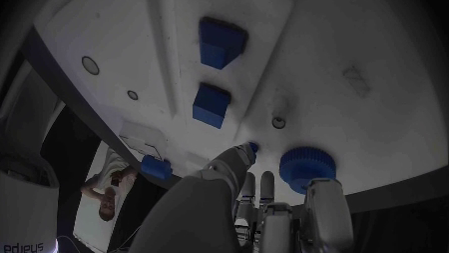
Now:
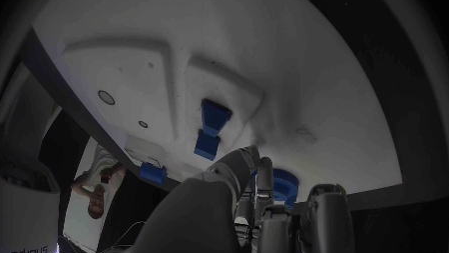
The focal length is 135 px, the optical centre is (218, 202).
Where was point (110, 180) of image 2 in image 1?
[120, 183]
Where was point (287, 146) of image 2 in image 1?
[328, 104]
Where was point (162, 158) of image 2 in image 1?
[162, 147]
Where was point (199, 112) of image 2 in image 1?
[196, 47]
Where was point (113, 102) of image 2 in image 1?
[97, 70]
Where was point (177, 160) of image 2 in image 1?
[180, 149]
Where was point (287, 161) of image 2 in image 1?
[325, 132]
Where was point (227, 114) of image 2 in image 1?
[240, 39]
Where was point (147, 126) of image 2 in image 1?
[137, 97]
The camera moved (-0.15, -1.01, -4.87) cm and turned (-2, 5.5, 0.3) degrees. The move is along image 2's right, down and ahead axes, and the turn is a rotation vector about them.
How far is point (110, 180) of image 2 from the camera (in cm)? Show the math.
Match in image 1: (120, 183)
Lens distortion: too large to triangulate
Depth by eye: about 111.4 cm
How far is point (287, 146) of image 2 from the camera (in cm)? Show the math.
Match in image 1: (328, 104)
Lens distortion: too large to triangulate
Depth by eye: about 11.3 cm
